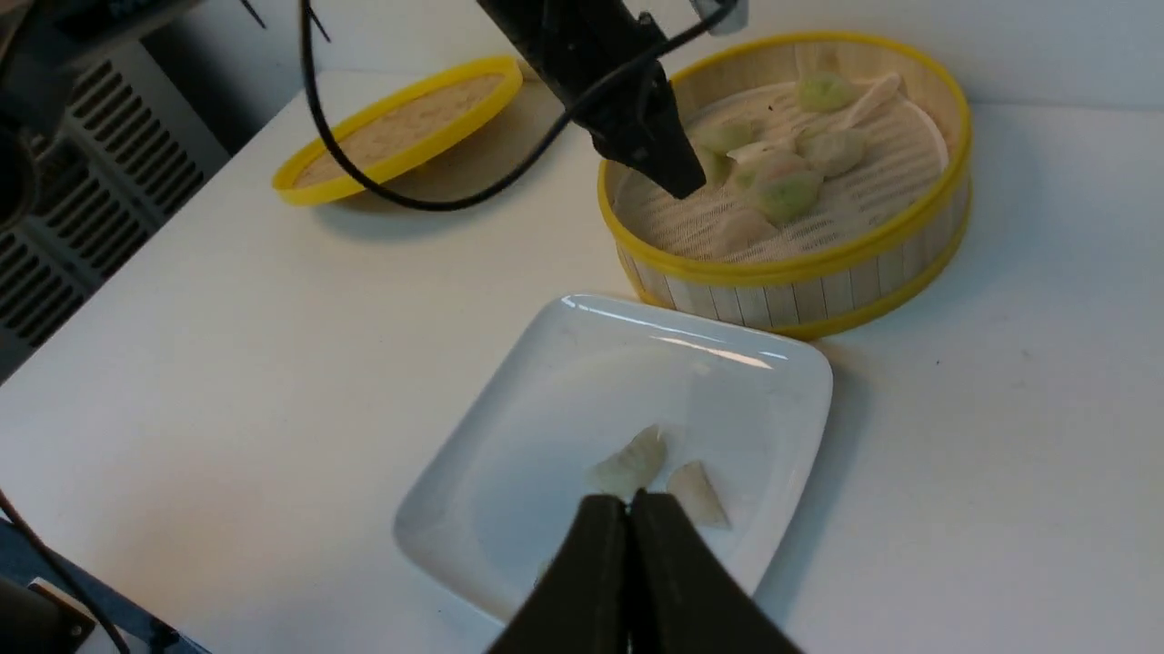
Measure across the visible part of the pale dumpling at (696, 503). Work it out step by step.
True span ≈ 4.1 cm
Endpoints: (680, 467), (707, 526)
Span in pixels = √((707 − 680)² + (526 − 467)²) = 65 px
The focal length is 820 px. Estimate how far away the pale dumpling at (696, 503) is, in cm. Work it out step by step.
Depth = focal length × true span ÷ span in pixels = 820 × 4.1 ÷ 65 = 51.7 cm
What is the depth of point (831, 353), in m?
0.546
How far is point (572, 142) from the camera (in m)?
0.785
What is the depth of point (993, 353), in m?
0.510
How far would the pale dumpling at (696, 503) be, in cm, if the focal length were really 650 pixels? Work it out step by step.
Depth = focal length × true span ÷ span in pixels = 650 × 4.1 ÷ 65 = 41.0 cm
